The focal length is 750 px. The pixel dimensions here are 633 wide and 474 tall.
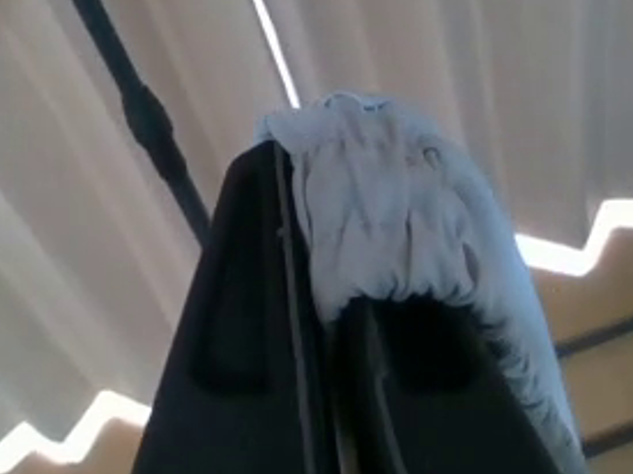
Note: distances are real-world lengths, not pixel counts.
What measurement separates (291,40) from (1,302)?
0.607 metres

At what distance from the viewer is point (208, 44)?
896mm

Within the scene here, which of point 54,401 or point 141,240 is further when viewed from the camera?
point 54,401

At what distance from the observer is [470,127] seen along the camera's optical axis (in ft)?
3.668

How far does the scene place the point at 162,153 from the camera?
0.640 meters

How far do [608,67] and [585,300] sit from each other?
0.419m

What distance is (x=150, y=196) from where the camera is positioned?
1.017 m

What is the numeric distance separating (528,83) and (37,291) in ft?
2.586

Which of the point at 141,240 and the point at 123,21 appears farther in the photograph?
the point at 141,240

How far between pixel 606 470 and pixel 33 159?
93.2cm

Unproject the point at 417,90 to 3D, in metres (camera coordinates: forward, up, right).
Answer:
(1.038, 0.202, 0.133)

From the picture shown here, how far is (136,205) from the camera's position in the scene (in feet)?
3.368

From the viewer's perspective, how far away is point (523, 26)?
39.90 inches

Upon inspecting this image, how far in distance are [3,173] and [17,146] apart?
0.161 feet

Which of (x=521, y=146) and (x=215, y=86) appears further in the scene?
(x=521, y=146)

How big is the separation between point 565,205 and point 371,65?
0.484 m

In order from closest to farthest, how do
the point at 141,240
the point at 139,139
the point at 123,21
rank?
the point at 139,139 → the point at 123,21 → the point at 141,240

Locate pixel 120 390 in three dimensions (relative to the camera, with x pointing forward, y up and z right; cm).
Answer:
(137.3, -27.9, -36.4)

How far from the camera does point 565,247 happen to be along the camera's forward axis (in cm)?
136.2

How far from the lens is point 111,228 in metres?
1.079

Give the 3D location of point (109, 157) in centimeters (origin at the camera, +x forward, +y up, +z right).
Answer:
(95.5, 10.4, -27.2)

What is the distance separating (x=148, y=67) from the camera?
0.890m

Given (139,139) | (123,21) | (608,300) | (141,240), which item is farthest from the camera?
(608,300)
